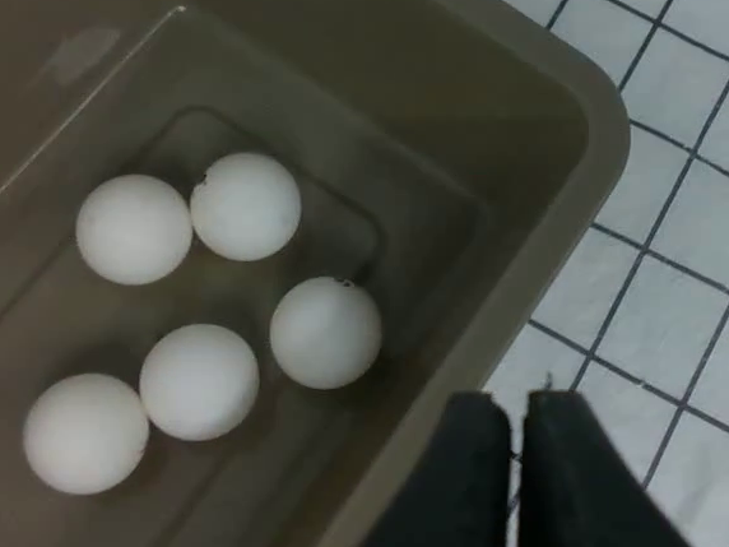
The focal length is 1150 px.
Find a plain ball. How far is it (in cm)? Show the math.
Position in the image: (133, 230)
Opposite edges: (75, 230), (191, 230)
Apparent span = 191 - 75 = 116 px
Actual span ≈ 3.9 cm
Depth = focal length × actual span / apparent span = 1150 × 3.9 / 116 = 38.7 cm
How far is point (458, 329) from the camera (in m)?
0.359
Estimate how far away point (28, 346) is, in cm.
41.9
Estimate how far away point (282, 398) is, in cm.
42.0
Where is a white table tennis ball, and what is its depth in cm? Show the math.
Position in the image: (200, 367)
Opposite edges: (139, 382), (258, 382)
Apparent span = 258 - 139 = 119 px
Actual span ≈ 3.9 cm
Depth = focal length × actual span / apparent span = 1150 × 3.9 / 119 = 37.7 cm
